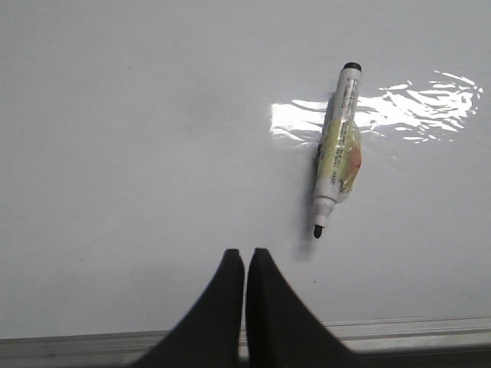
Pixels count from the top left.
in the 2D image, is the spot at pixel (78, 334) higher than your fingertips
No.
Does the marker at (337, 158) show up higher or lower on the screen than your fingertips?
The marker at (337, 158) is higher in the picture.
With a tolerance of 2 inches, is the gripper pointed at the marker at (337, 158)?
no
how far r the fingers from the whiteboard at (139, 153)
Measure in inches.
The distance from the fingertips to the whiteboard at (139, 153) is 7.0 inches.
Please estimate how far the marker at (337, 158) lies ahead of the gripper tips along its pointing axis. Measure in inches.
Looking down the gripper's axis, the fingertips are behind the marker at (337, 158) by 5.2 inches.
